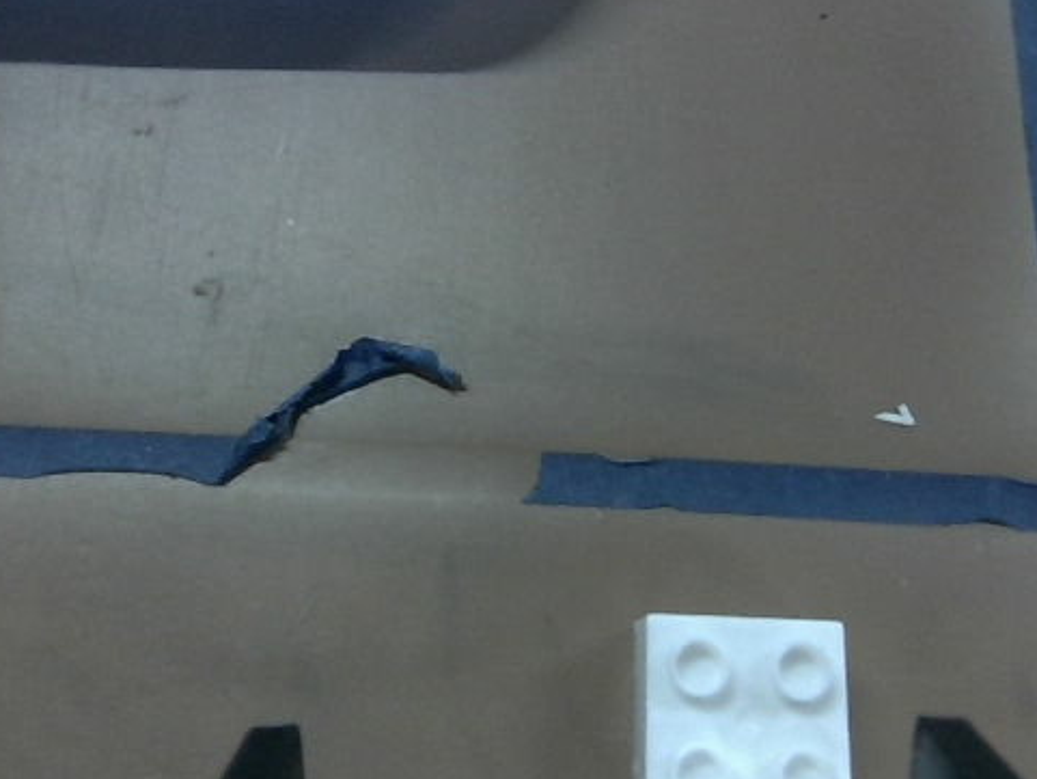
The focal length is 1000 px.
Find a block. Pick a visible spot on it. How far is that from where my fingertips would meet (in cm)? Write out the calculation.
Where the fingertips would meet: at (604, 754), depth ≈ 16.0 cm
Block: at (742, 736), depth ≈ 15.5 cm
Ahead = object depth − fingertip depth = 15.5 − 16.0 = -0.5 cm
Right of the fingertips ≈ 2.1 cm
Down from the fingertips ≈ -0.5 cm
Straight-line distance = √(ahead² + right² + down²) = √((-0.5)² + 2.1² + (-0.5)²) = 2.2 cm
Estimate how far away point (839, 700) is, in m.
0.16
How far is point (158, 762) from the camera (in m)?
0.17
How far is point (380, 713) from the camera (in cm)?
17.5
